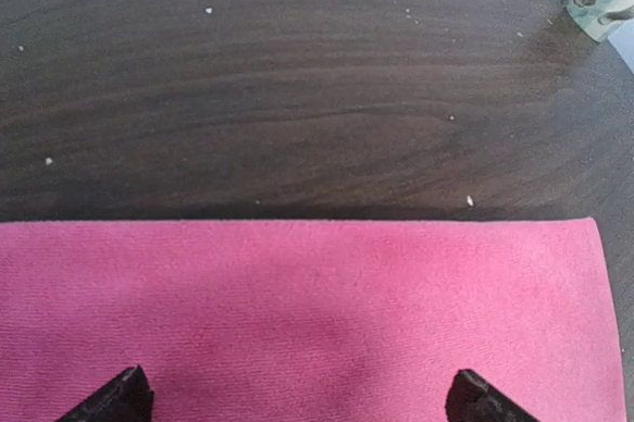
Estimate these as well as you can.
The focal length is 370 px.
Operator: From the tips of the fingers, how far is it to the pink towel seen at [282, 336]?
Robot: 2.5 centimetres
